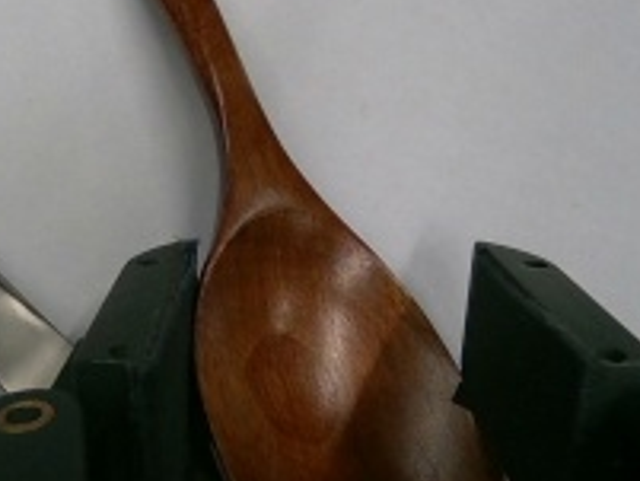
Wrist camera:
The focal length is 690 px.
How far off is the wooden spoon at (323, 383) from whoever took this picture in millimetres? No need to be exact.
roughly 91 mm

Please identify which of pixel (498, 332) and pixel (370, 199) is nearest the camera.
pixel (498, 332)

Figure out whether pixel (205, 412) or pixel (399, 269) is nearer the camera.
pixel (205, 412)

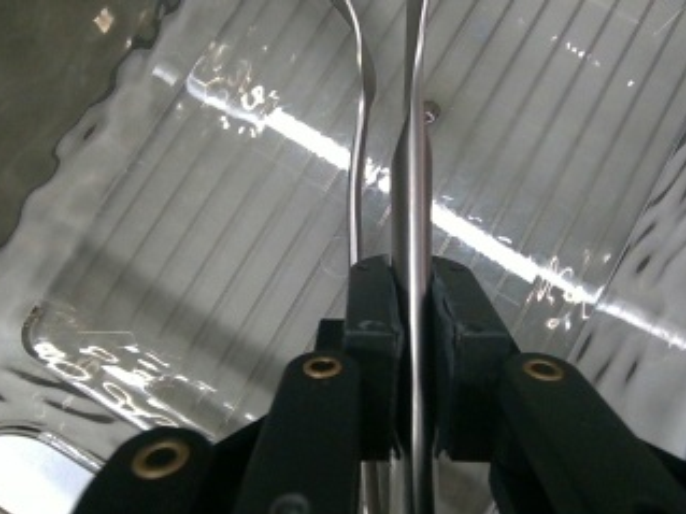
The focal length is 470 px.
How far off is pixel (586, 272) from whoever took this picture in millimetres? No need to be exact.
roughly 142 mm

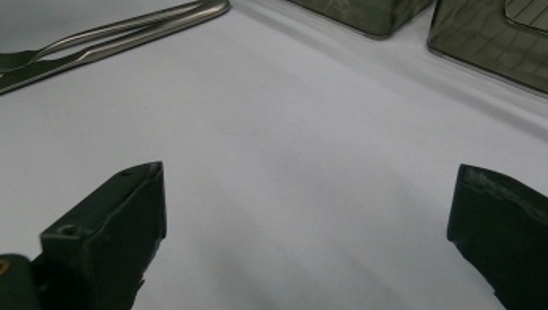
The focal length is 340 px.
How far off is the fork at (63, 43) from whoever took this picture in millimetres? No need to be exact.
roughly 245 mm

